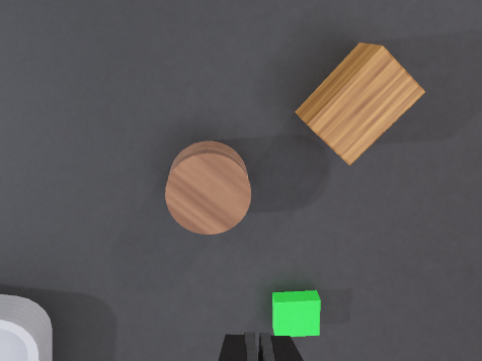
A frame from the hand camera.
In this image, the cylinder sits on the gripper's left.
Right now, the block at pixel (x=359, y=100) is 12.7 cm from the gripper tips.
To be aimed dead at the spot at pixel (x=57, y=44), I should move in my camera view up.
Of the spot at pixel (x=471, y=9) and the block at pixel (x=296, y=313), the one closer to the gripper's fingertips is the block at pixel (x=296, y=313).
